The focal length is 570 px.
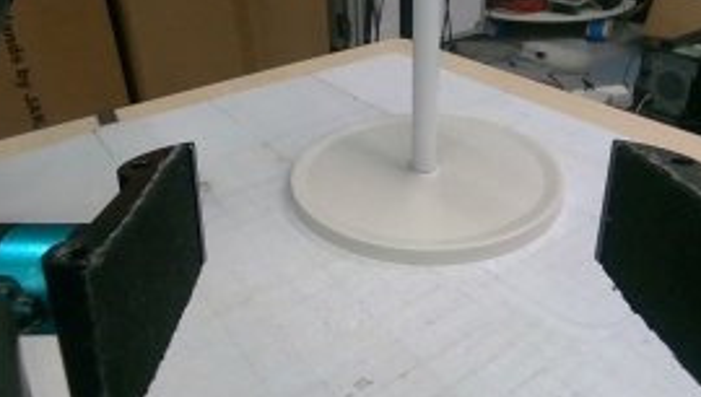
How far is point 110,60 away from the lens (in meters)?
1.747

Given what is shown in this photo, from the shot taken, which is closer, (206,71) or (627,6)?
(206,71)

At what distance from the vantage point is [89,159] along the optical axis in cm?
51.1

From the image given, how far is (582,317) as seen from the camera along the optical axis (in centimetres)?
31.8

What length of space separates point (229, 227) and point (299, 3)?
68.70 inches

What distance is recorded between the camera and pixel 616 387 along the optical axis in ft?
0.913

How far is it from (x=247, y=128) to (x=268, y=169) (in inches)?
3.64

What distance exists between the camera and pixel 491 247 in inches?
14.27

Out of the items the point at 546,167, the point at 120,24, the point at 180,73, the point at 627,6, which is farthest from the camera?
the point at 627,6

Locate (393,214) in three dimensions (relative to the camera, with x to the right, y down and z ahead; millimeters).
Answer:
(30, 10, 394)

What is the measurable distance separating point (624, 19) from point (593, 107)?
9.430 ft

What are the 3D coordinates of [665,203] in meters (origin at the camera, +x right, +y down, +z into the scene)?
(0.047, 0.001, 0.085)

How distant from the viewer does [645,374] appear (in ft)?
0.933

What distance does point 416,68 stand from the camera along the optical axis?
0.395 metres

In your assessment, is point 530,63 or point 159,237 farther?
point 530,63

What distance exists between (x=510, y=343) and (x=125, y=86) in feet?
5.812

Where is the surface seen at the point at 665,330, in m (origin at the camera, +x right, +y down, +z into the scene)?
(0.048, 0.020, 0.087)

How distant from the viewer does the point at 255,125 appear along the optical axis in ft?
1.821

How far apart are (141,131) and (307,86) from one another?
0.191 metres

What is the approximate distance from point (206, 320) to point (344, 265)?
0.299 feet

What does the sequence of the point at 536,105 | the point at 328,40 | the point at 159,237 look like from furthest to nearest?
the point at 328,40, the point at 536,105, the point at 159,237

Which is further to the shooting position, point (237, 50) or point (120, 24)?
point (237, 50)

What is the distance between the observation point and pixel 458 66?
2.372 ft
